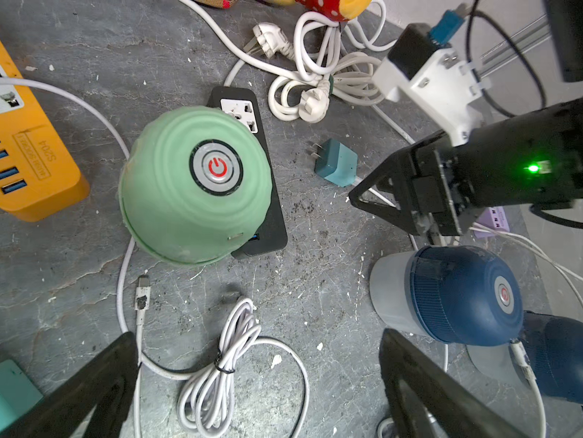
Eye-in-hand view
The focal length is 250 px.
* **side shift to align with the dark blue grinder located at (460, 299) (inches; positive means left):** -7
* **fingers to the dark blue grinder located at (460, 299) forward along the approach axis (inches):** 4
* **claw alignment to the orange power strip located at (35, 166) (inches; positive means left and up):** [6, 1]
* **gripper translation to the mint green grinder located at (194, 197) (inches; count left and up and forward as positive):** [1, 2, 2]
* **the orange power strip located at (35, 166) z-depth (inches):** 7
